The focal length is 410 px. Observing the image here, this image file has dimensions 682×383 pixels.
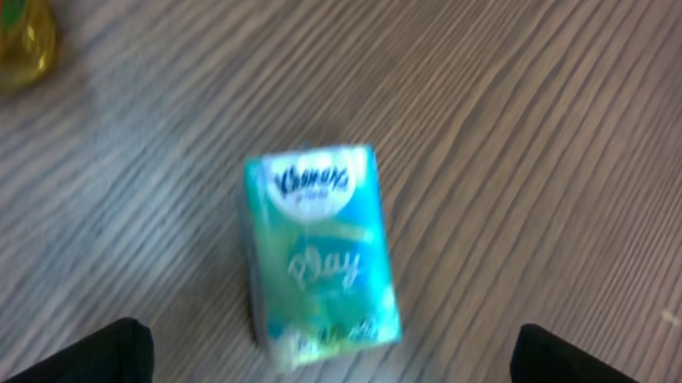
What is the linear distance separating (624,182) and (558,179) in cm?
4.5

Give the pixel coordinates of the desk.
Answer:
(553,123)

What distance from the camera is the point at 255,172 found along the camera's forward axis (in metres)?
0.132

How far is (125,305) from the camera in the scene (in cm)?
14.3

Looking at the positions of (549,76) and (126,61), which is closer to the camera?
(126,61)

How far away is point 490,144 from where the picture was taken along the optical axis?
19.8 cm

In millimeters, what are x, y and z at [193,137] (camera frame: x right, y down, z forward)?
(-58, -21, 156)

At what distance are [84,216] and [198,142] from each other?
49mm

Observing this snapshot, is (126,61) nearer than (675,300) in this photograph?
Yes

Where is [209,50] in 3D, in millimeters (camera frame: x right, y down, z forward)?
(-53, -57, 162)

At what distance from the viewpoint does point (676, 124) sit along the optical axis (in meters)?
0.239

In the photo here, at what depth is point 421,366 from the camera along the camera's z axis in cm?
17.5

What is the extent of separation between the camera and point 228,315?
153 millimetres

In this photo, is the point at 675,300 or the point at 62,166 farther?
the point at 675,300

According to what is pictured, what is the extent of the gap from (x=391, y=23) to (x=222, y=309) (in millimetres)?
146

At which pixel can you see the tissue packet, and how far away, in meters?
(321,255), 0.134 meters

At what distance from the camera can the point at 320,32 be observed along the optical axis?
0.583 ft

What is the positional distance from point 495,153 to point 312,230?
0.111 metres

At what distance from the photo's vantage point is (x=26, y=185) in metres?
0.137
